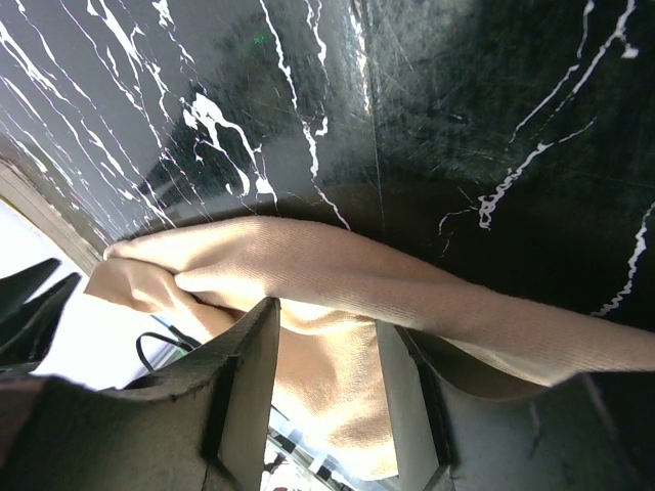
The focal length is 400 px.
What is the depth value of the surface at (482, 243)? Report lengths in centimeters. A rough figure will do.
About 10 cm.
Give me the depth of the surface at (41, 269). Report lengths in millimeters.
About 347 mm.
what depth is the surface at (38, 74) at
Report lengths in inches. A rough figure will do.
About 8 in.
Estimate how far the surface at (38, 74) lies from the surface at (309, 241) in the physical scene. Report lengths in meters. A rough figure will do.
About 0.17 m.
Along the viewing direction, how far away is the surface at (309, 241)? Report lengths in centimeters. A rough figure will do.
About 13 cm.
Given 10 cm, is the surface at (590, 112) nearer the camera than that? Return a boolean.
True
